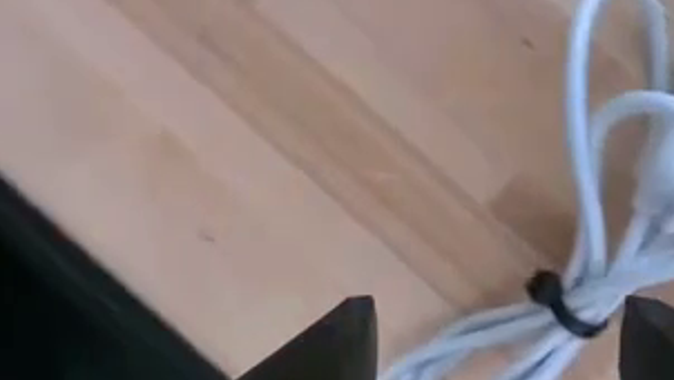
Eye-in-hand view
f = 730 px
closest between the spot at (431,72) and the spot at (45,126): the spot at (431,72)
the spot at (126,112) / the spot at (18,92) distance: 1.4 inches
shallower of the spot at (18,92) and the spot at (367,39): the spot at (367,39)
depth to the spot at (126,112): 8.1 inches
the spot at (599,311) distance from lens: 6.2 inches
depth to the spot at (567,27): 5.7 inches
